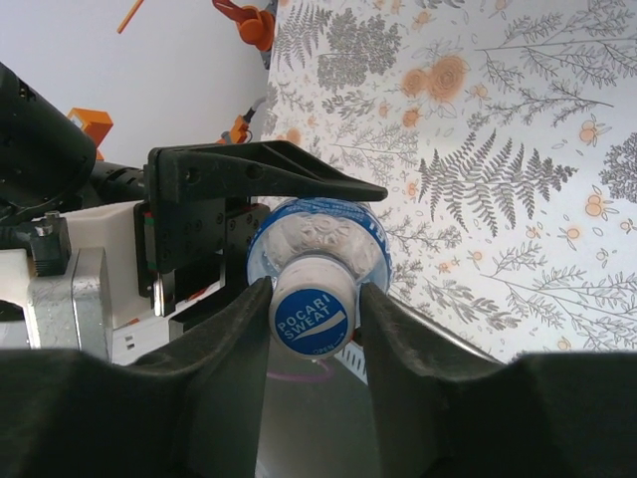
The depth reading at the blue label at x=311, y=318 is 0.13 m.
